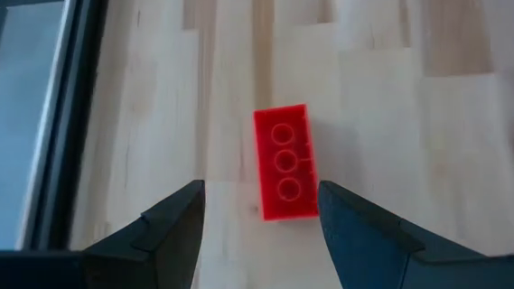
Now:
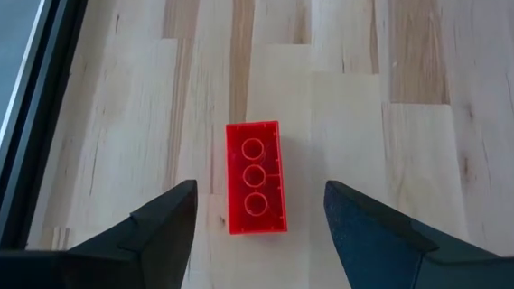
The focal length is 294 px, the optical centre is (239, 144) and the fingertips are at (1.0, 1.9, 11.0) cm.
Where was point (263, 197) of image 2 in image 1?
[295, 182]
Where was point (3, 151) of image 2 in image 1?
[42, 154]
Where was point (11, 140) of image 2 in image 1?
[49, 143]
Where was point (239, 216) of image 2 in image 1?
[272, 202]
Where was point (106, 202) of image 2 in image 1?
[140, 195]
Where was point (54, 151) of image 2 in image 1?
[89, 149]
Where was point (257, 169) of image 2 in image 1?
[288, 154]
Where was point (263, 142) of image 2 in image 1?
[292, 126]
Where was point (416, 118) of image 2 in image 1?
[456, 91]
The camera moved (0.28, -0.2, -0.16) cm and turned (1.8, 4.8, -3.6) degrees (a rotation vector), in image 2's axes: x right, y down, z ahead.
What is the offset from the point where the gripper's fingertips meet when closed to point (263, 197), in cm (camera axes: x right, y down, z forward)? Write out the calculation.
Match in image 1: (295, 182)
Lens distortion: small
With the camera's turn undone = (295, 182) rotated by (-1.8, -4.8, 3.6) degrees = (267, 194)
Disparity in x = 267 - 263 = 4 px, too small to triangulate
Depth by eye ~ 16.6 cm
Right of the camera = (x - centre x) * depth / focal length = (263 - 239) * 16.6 / 294 = 1.4 cm
Down from the camera = (y - centre y) * depth / focal length = (197 - 144) * 16.6 / 294 = 3.0 cm
From the fingertips = (right, down, depth) - fingertips = (1.4, 3.0, 16.6) - (1.0, 1.9, 11.0) = (0.4, 1.1, 5.6) cm
Between the fingers? no
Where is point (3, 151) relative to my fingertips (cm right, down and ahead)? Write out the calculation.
Match in image 1: (42, 154)
Lens distortion: small
With the camera's turn undone = (42, 154) rotated by (-1.8, -4.8, 3.6) degrees = (3, 150)
Disparity in y = 150 - 151 = -1 px, too small to triangulate
Depth by eye ~ 19.9 cm
Right of the camera ~ -16.3 cm
Down from the camera ~ 0.5 cm
From the fingertips = (right, down, depth) - fingertips = (-16.3, 0.5, 19.9) - (1.0, 1.9, 11.0) = (-17.3, -1.4, 8.9) cm
Between the fingers? no
